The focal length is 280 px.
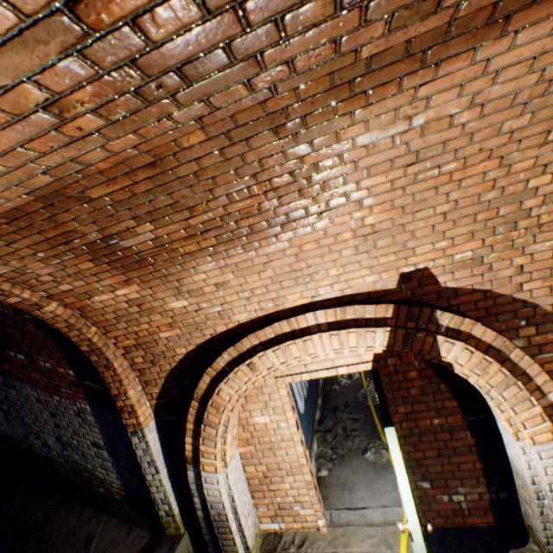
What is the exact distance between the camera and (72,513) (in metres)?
4.04

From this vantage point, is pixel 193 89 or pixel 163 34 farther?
pixel 193 89

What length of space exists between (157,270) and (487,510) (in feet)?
14.8

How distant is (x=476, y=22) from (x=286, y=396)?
11.5 feet

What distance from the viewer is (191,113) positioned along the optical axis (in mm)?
1027

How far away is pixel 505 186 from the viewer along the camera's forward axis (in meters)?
2.02

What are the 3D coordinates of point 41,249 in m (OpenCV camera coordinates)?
(-1.80, -0.21, 2.12)

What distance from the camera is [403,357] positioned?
3109 millimetres

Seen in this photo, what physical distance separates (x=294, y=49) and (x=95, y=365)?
152 inches

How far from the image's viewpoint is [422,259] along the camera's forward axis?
2486mm

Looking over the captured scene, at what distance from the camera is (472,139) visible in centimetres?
170

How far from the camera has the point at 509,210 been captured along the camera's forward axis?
2164 millimetres

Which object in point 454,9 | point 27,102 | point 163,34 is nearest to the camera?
point 163,34

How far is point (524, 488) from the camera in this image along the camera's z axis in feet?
9.18

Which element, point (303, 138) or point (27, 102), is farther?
point (303, 138)

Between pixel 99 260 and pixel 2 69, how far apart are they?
77.7 inches

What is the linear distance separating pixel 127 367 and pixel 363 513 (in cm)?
367

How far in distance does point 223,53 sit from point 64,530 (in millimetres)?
5950

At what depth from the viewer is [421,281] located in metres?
2.61

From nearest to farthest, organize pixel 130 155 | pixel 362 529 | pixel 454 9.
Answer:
pixel 454 9, pixel 130 155, pixel 362 529

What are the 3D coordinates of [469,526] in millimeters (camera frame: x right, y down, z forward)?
(2249, 2914, 3221)

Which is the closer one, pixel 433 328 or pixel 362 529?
pixel 433 328

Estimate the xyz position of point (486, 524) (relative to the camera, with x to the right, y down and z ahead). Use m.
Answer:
(2.43, 2.85, 3.19)
